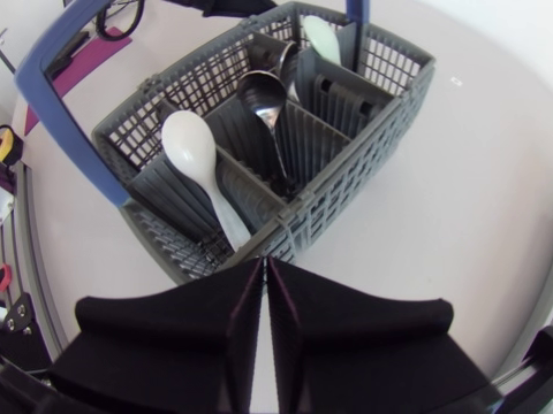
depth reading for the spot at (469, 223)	21.1 centimeters
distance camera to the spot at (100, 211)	26.5 centimeters
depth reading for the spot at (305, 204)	11.6 centimeters
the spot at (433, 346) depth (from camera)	4.0 centimeters
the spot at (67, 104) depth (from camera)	39.0 centimeters
